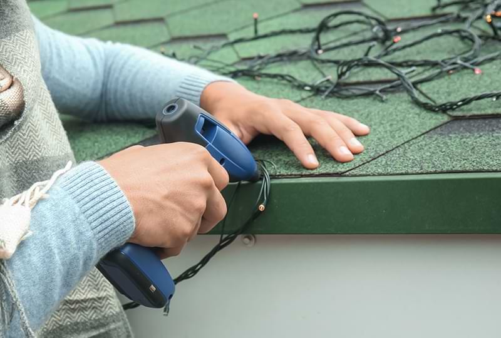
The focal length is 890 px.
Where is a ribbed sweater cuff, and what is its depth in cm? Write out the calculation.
Position in the image: (100, 204)
Edges: (77, 166), (121, 243)
Span in pixels = sqrt((121 - 77)^2 + (243 - 166)^2) = 89 px
Actual span: about 8.1 cm
Distance = focal length * actual span / span in pixels = 890 * 8.1 / 89 = 81.0 cm
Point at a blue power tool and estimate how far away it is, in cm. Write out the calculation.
Position in the image: (142, 260)
Edges: (129, 297), (213, 117)
Span in pixels = sqrt((213 - 129)^2 + (297 - 117)^2) = 199 px
Actual span: about 19.8 cm
Distance = focal length * actual span / span in pixels = 890 * 19.8 / 199 = 88.6 cm
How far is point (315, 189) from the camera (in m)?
0.938
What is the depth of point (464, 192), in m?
0.906
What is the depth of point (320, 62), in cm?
125.1
